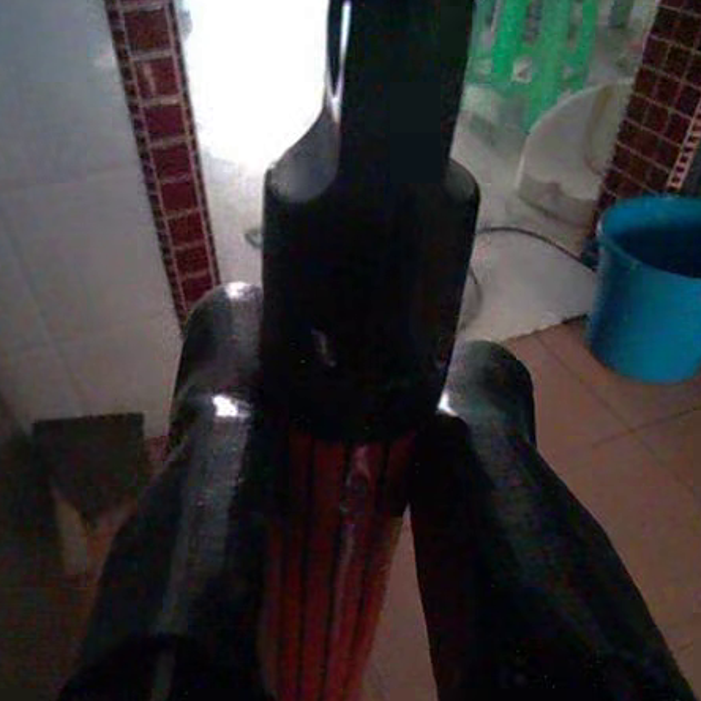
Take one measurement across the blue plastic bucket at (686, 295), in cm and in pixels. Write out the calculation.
Physical size ≈ 32.0 cm
Endpoints: (678, 379), (697, 199)
Size in the image = √((697 − 678)² + (379 − 199)²) = 181 px
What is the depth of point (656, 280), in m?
0.99
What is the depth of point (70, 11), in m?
0.68
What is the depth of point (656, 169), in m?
1.19
